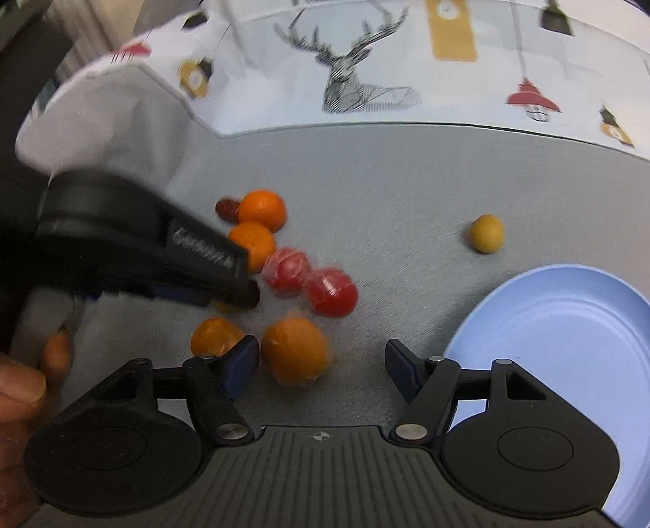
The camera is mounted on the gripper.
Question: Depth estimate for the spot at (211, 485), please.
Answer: 4.0 cm

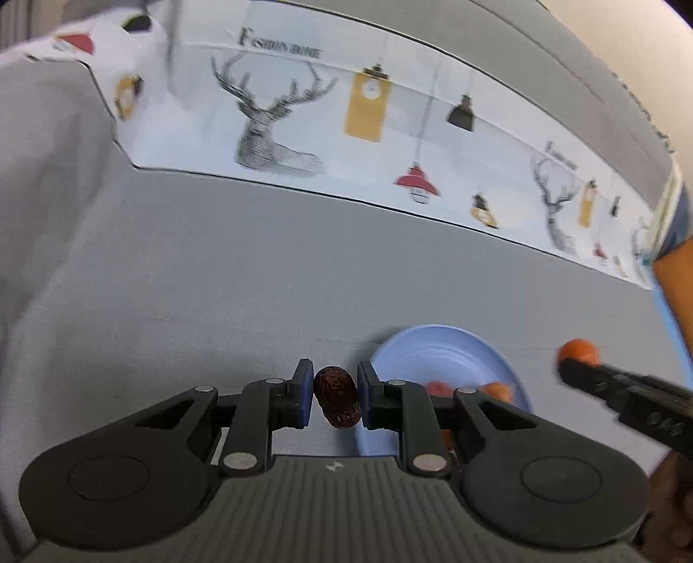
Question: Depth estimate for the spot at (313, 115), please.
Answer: 43.4 cm

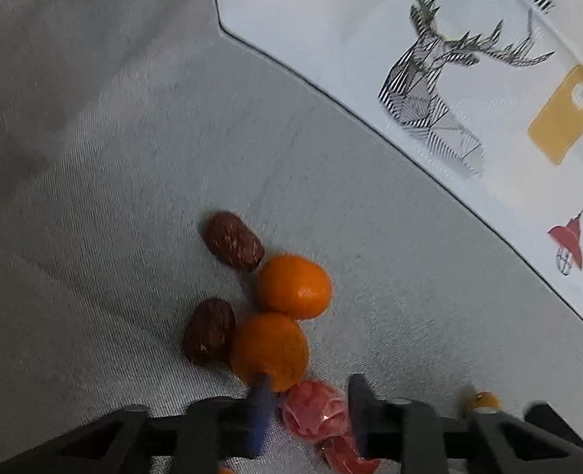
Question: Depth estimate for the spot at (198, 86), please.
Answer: 23.8 cm

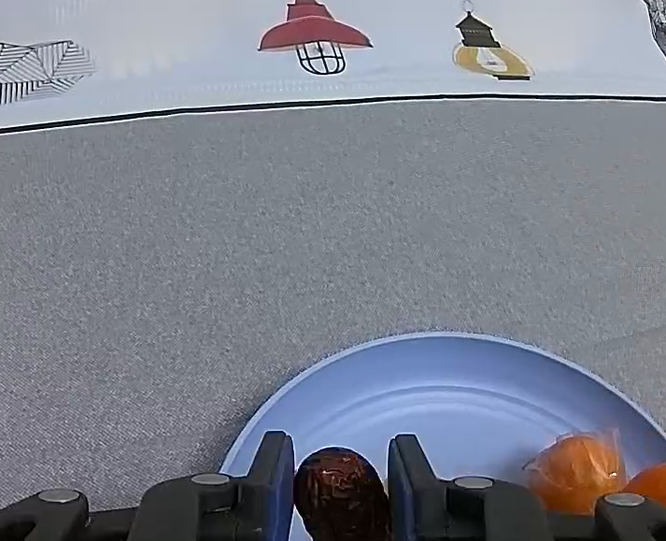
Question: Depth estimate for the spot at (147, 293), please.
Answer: 30.7 cm

